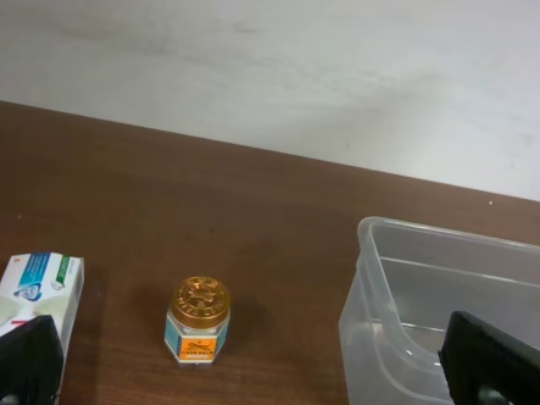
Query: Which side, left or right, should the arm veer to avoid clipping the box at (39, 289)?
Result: right
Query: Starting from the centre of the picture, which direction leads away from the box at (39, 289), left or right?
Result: right
